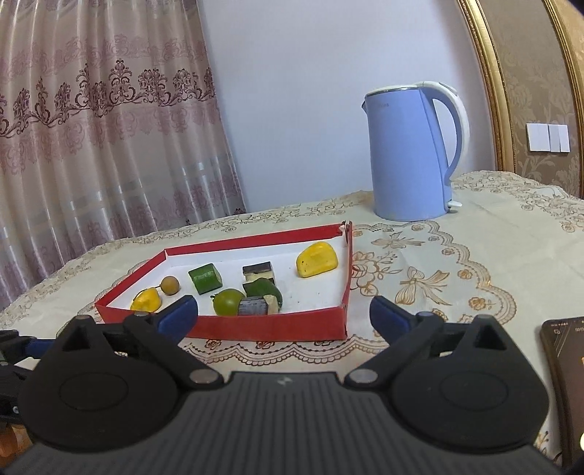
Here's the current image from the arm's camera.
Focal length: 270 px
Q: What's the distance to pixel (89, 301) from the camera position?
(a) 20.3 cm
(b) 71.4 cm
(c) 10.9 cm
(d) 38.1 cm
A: d
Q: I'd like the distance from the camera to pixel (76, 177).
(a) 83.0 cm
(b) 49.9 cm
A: a
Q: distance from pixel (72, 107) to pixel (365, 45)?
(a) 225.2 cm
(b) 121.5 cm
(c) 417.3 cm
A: b
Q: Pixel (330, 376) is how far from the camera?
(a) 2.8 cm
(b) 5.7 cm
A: b
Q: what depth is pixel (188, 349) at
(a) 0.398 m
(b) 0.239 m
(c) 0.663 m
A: b
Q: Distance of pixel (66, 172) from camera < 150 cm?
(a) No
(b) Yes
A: b
